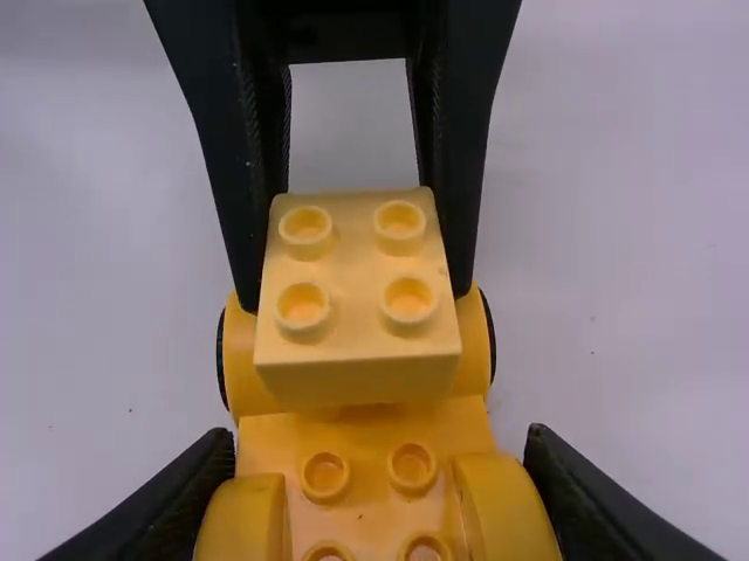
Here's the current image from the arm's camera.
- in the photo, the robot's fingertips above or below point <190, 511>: above
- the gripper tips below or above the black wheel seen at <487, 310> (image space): below
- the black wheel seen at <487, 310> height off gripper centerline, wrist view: 21 mm up
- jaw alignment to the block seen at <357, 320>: 4 mm to the left; 34 mm up
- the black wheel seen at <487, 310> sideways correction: 25 mm to the right
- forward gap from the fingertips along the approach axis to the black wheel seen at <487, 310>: 24 mm
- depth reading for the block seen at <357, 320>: 76 mm
